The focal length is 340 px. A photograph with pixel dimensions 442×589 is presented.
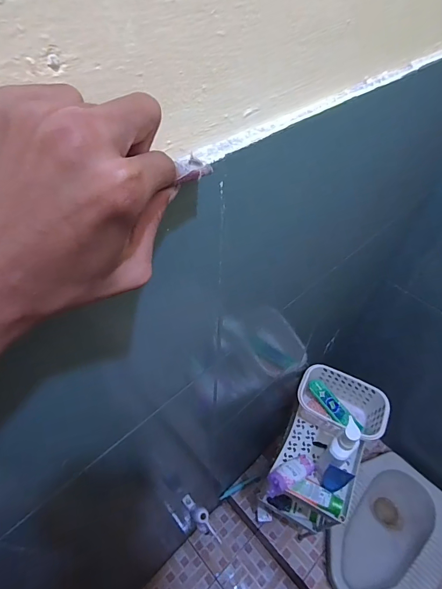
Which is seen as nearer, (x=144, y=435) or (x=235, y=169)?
(x=235, y=169)

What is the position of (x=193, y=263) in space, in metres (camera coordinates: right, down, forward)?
(-0.087, -0.097, 1.074)

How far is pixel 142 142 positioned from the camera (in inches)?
6.47

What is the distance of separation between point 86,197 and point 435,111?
86.1 centimetres

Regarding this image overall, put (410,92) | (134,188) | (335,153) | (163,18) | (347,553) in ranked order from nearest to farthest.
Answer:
(134,188), (163,18), (410,92), (335,153), (347,553)

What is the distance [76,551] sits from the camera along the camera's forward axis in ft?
3.959

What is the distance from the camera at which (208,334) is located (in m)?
1.078

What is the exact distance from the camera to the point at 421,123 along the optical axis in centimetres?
75.8

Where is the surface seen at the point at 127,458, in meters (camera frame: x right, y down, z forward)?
(-0.388, 0.684, 1.417)

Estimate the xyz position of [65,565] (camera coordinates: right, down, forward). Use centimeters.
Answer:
(-53.6, 93.7, 117.0)

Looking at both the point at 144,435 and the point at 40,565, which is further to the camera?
the point at 144,435

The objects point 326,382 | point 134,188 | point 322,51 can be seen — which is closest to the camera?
point 134,188

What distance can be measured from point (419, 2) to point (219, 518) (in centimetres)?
163.3

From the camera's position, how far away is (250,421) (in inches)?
52.79

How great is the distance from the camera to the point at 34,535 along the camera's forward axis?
3.587 ft

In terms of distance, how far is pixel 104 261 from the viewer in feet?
0.515

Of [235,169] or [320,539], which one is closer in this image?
[235,169]

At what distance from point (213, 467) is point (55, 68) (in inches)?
57.37

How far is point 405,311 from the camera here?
49.67 inches

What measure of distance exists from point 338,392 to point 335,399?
27mm

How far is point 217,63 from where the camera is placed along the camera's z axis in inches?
8.50

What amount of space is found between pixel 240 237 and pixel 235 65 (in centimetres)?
86.0

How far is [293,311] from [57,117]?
1041 mm
